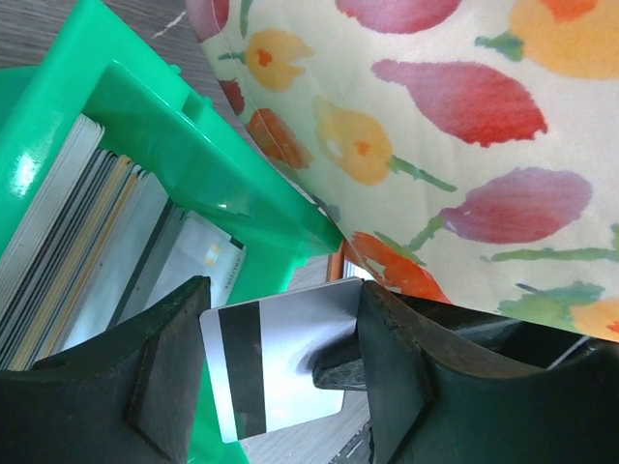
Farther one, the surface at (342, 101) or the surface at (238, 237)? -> the surface at (238, 237)
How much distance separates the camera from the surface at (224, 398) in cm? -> 14.4 cm
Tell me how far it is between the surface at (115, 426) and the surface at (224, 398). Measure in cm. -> 7.9 cm
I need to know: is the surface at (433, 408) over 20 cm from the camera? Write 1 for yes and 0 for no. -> 0
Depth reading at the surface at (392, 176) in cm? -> 13.7 cm
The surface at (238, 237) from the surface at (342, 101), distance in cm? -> 11.7 cm
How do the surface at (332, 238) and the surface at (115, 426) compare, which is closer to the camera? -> the surface at (115, 426)
